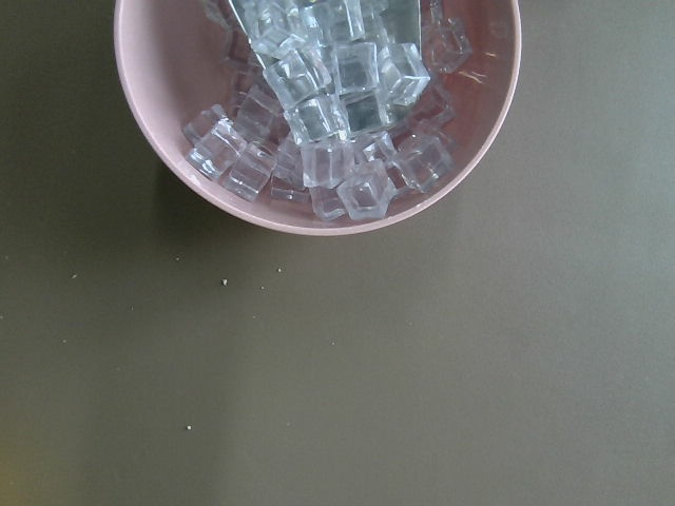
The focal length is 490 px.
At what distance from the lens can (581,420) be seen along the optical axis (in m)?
0.34

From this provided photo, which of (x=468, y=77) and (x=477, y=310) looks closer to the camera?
(x=468, y=77)

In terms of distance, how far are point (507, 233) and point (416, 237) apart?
2.58 inches

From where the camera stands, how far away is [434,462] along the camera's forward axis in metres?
0.34

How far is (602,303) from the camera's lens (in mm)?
347

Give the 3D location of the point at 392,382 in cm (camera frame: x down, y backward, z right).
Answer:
(9.1, -33.8, 3.7)

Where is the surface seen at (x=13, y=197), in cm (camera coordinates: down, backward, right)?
(-3.6, -32.6, -21.8)

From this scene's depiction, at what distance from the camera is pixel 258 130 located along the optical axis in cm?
28.2

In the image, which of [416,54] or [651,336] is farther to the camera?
[651,336]

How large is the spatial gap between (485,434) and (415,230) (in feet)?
0.50

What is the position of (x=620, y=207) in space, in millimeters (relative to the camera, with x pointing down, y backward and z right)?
(-32, -350, 203)

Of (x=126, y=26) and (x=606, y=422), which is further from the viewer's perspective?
(x=606, y=422)

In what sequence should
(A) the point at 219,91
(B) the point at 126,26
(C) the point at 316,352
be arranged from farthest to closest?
(C) the point at 316,352 > (A) the point at 219,91 > (B) the point at 126,26

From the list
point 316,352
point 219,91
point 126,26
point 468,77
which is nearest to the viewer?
point 126,26

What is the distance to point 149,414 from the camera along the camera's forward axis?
328mm

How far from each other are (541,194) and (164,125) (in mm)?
254

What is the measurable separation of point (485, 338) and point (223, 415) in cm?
18.9

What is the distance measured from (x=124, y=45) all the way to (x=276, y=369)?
21.4 cm

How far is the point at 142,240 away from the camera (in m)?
0.33

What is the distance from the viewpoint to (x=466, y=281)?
0.34 meters

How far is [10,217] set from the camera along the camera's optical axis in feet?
1.07

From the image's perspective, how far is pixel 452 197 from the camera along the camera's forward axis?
1.127 feet

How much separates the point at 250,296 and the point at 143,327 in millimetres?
74
